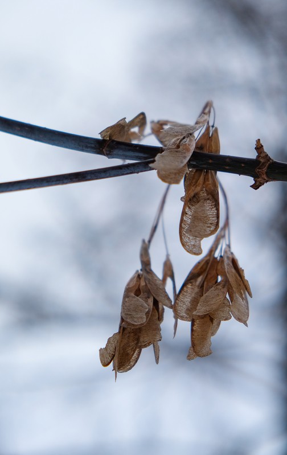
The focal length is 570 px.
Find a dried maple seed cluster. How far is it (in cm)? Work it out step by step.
Pixel: (195, 224)
Edge pixels: (156, 361), (209, 101)
Apparent size = sqrt((209 - 156)^2 + (361 - 101)^2) = 265 px
Actual size ≈ 7.9 cm
Depth = focal length * actual size / apparent size = 570 * 7.9 / 265 = 17.0 cm
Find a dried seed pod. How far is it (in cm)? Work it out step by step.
Pixel: (200, 200)
Edge pixels: (193, 254), (209, 126)
Apparent size = sqrt((209 - 193)^2 + (254 - 126)^2) = 129 px
Actual size ≈ 3.7 cm
Depth = focal length * actual size / apparent size = 570 * 3.7 / 129 = 16.3 cm
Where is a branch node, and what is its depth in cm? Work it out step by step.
Pixel: (261, 166)
Edge pixels: (257, 189), (259, 139)
Apparent size = sqrt((259 - 257)^2 + (189 - 139)^2) = 50 px
Actual size ≈ 1.3 cm
Depth = focal length * actual size / apparent size = 570 * 1.3 / 50 = 14.8 cm
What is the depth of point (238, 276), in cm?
17.4
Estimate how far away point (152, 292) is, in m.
0.175
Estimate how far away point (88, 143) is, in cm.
14.3
